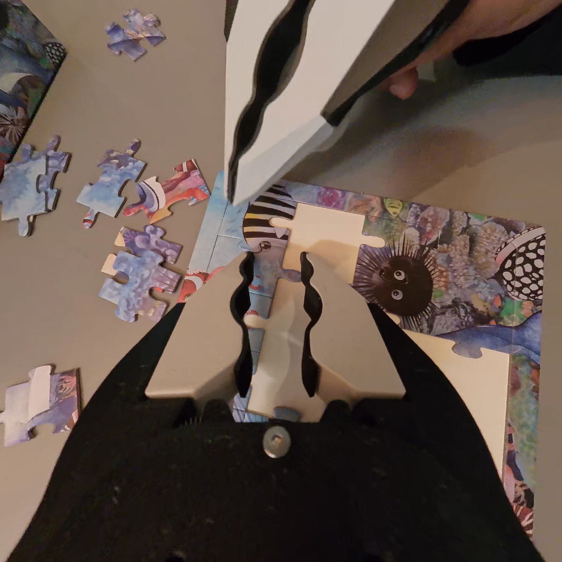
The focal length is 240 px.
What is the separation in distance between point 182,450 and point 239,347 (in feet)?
0.10

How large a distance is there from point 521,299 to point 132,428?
20.0cm

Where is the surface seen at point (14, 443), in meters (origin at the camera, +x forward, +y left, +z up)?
(0.142, 0.160, -0.098)

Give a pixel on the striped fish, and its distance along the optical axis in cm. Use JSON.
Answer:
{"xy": [267, 216], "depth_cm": 16.2}

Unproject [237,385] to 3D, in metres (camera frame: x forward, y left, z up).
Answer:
(0.071, 0.013, -0.031)

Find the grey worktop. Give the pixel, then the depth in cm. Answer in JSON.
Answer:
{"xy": [158, 100], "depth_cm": 18.6}

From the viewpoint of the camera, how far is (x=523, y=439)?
0.13 metres

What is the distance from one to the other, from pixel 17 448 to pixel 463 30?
0.31m

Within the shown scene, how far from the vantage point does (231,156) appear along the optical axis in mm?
115

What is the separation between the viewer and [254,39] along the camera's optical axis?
94 mm

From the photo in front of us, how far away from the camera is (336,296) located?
0.325 ft

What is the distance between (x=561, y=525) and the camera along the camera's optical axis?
119 mm

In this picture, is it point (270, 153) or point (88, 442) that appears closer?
point (88, 442)

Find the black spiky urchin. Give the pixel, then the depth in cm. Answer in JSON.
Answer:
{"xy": [401, 282], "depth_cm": 14.7}

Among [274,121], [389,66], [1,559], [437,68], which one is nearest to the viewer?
[389,66]

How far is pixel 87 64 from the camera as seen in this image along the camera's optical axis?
7.74 inches

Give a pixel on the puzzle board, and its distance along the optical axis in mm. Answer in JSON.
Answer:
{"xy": [478, 386], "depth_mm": 134}

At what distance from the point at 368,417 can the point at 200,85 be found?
9.58 inches

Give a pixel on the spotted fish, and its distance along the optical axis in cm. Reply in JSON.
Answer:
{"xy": [523, 267], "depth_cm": 14.5}

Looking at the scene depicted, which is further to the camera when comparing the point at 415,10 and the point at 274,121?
the point at 274,121

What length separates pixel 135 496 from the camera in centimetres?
4.3

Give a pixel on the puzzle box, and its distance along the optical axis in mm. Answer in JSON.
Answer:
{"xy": [24, 76], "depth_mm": 179}

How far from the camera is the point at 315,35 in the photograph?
0.08 meters
